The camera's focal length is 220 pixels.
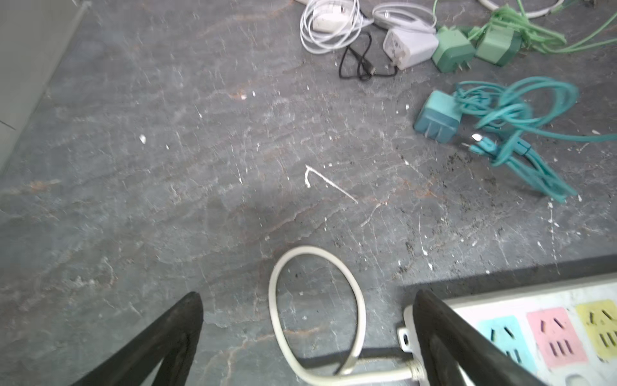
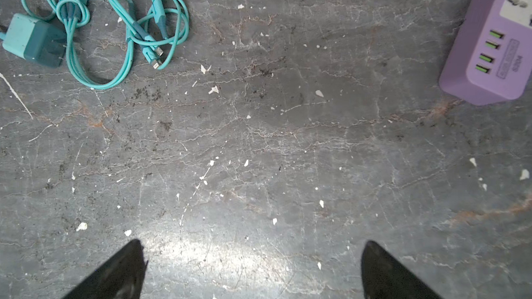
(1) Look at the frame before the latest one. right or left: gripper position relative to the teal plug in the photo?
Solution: left
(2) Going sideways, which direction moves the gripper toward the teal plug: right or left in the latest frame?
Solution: left
